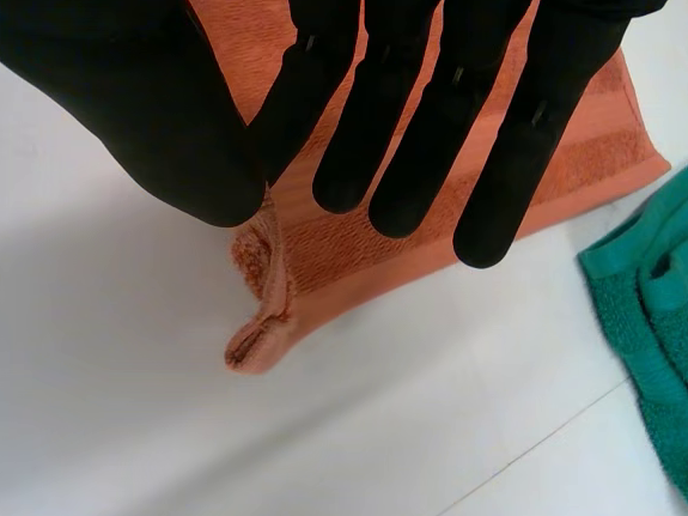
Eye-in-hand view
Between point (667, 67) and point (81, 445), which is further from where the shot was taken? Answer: point (667, 67)
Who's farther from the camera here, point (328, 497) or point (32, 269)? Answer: point (328, 497)
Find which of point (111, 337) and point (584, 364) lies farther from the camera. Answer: point (584, 364)
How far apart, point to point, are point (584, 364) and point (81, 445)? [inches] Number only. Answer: 10.5
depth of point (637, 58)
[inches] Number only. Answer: 14.6
